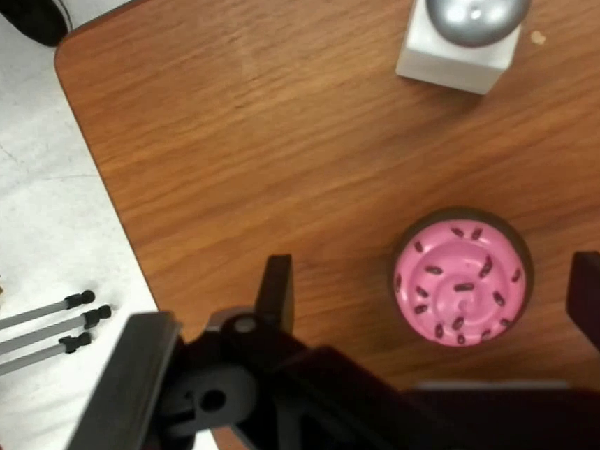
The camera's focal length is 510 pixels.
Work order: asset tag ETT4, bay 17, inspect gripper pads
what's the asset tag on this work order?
ETT4

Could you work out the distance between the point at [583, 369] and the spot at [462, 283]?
9.4 cm

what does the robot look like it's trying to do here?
It seems to be moving in to grasp the pink round item on the table.

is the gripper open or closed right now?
Open

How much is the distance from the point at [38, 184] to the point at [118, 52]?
97.3 cm

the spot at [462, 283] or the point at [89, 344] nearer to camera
The spot at [462, 283]

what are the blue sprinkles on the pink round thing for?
The sprinkles are dark brown, not blue.

